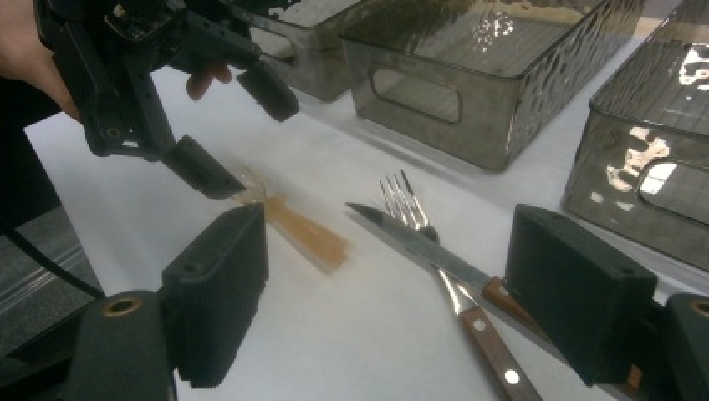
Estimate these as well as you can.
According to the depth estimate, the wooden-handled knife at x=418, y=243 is 0.227 meters from the camera.
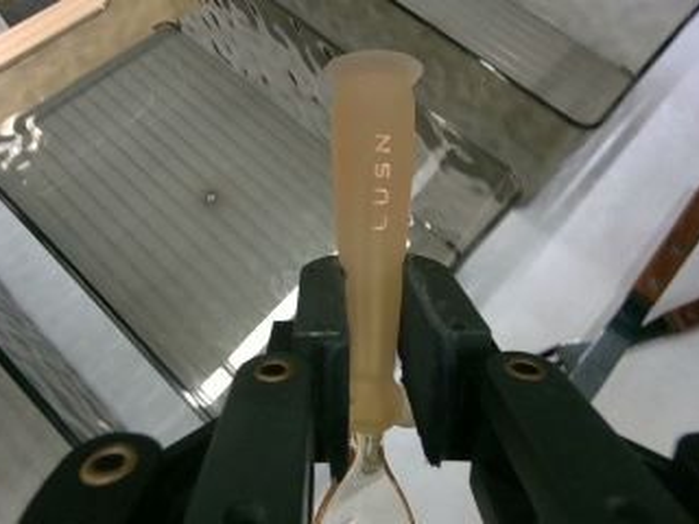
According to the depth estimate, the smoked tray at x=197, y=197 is 0.266 meters from the camera.
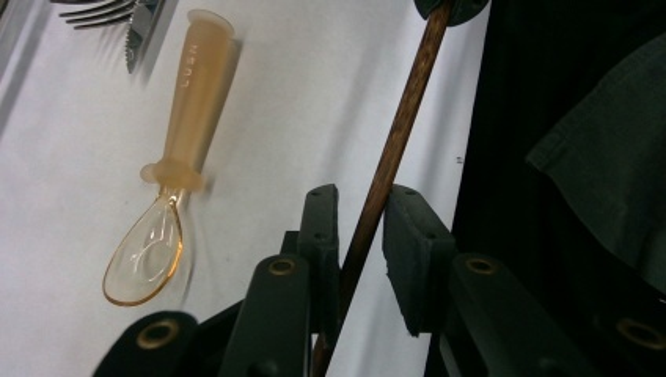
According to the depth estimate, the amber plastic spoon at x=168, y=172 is 0.145 meters from the camera.
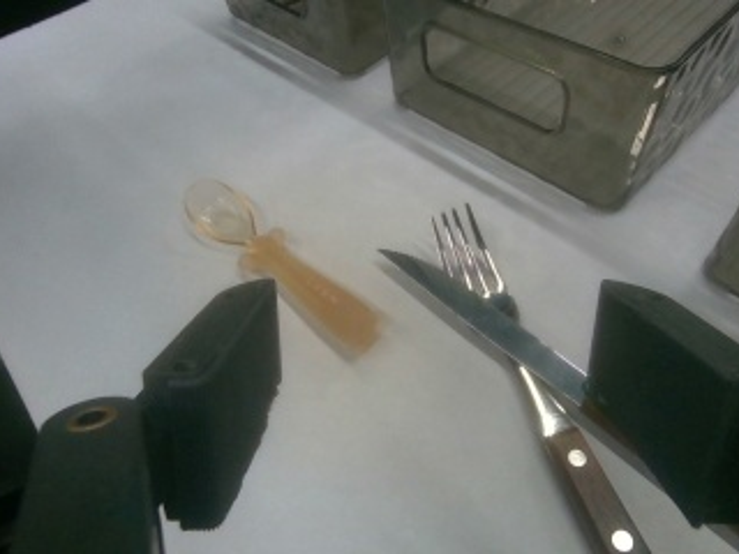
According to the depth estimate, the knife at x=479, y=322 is 0.207 meters from the camera.
